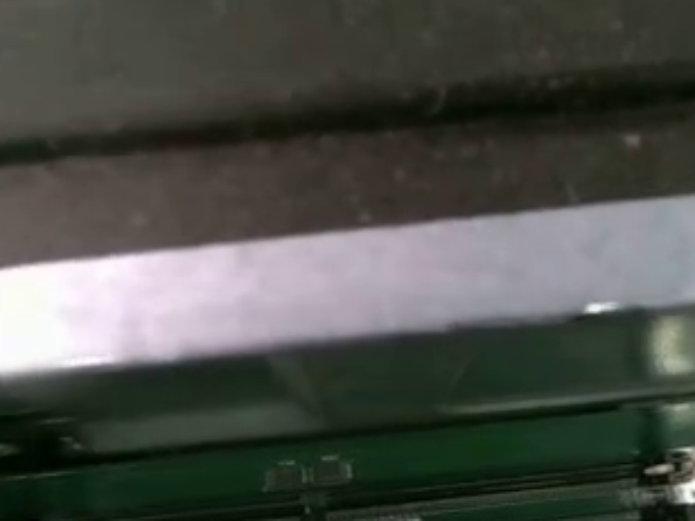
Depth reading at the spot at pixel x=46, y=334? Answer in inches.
1.6 in
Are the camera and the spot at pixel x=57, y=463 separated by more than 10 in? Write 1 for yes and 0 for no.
0
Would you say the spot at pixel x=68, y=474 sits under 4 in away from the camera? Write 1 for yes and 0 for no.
0
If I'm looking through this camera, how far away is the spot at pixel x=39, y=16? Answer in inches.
1.7 in
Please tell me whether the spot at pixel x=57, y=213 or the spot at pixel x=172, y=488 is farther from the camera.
the spot at pixel x=172, y=488
